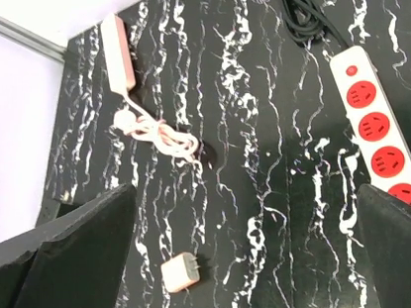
Does the gap between the lens and the plug at 181,272 exceed 1000 mm? -> No
The power strip at 379,136 and the plug at 181,272: distance? (in millimetres) Digits only. -> 321
Compared with pixel 19,293, is the power strip at 379,136 closer to the camera? -> No
Which one is less deep in the scene, pixel 171,73 or pixel 345,103? -> pixel 345,103
camera to pixel 85,19 distance pls
(in millimetres) Digits only. -> 929
which one is more distant pixel 193,25 or pixel 253,283 -> pixel 193,25
Is pixel 264,105 more distant from the camera than 300 mm? -> Yes
what is distance between pixel 253,283 and pixel 345,103
(in millimetres) Digits only. -> 258
